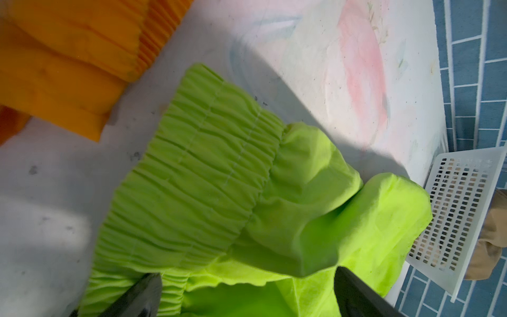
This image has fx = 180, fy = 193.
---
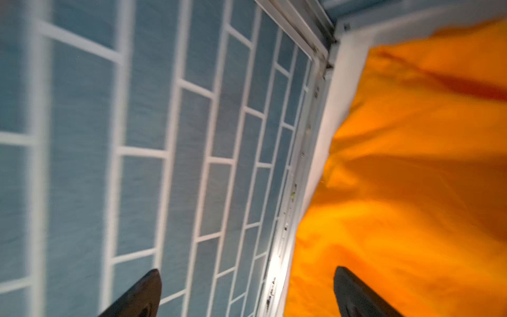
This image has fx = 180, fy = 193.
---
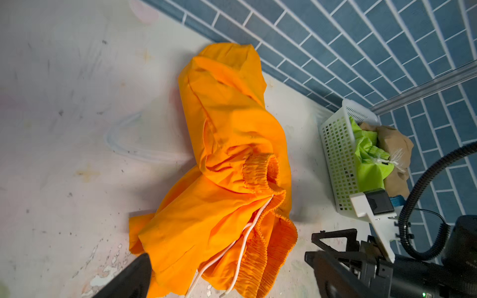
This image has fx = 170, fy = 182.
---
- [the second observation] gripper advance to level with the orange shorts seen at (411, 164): 8.1 centimeters
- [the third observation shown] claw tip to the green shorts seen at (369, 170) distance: 44.6 centimeters
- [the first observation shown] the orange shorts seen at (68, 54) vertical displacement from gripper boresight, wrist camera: up by 9.4 centimeters
